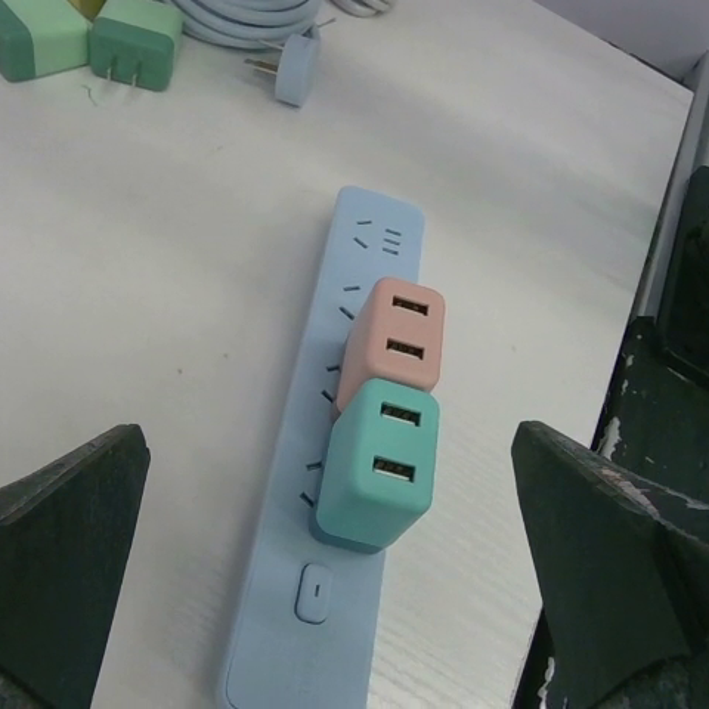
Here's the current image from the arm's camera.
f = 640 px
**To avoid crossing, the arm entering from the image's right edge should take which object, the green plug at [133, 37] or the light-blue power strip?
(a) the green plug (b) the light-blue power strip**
b

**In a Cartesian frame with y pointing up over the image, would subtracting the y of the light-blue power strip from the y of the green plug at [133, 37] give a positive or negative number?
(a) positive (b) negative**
a

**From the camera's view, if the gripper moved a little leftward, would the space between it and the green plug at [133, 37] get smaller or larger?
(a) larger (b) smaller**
b

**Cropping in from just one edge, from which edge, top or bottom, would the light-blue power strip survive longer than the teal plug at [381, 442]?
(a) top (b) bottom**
a

